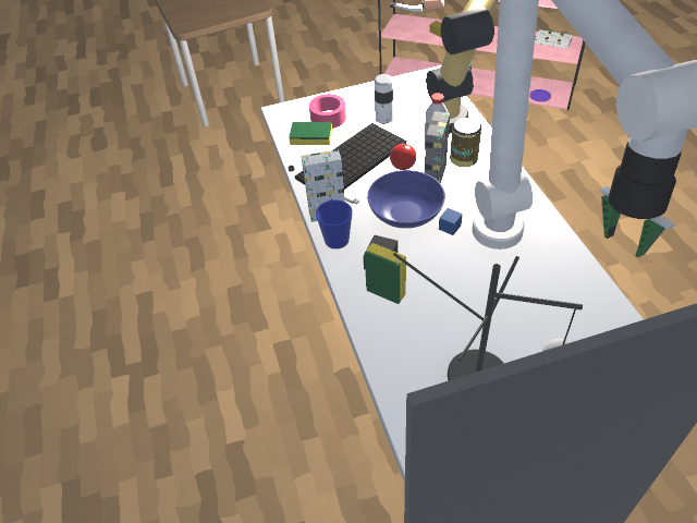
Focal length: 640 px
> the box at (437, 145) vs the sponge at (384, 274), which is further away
The box
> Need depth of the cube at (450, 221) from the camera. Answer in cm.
About 150 centimeters
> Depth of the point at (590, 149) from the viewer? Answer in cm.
About 270 centimeters
